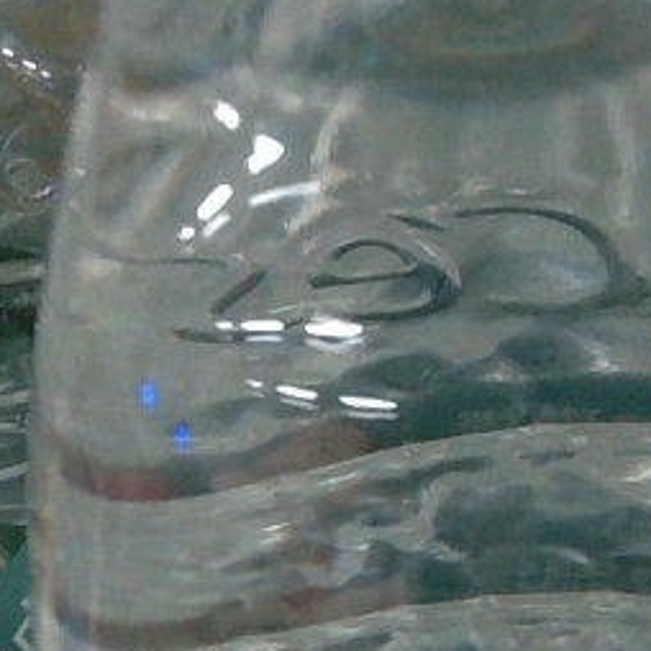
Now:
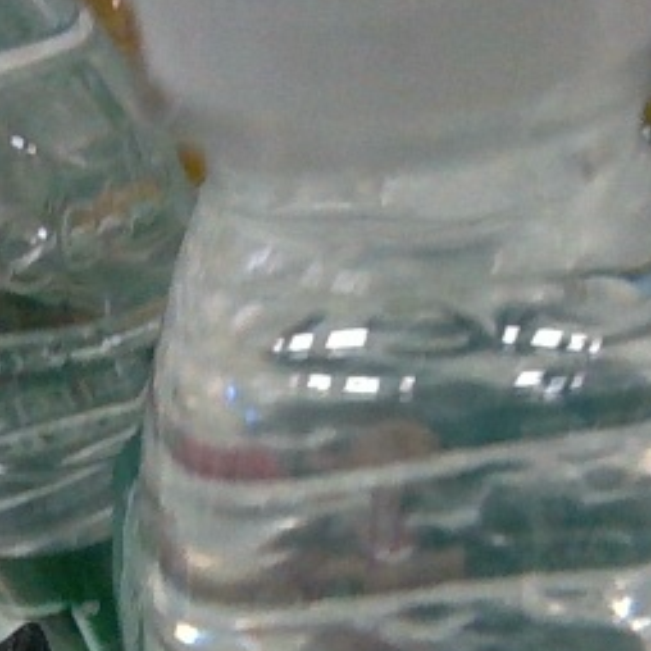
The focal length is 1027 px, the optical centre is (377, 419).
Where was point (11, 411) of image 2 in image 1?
[17, 370]
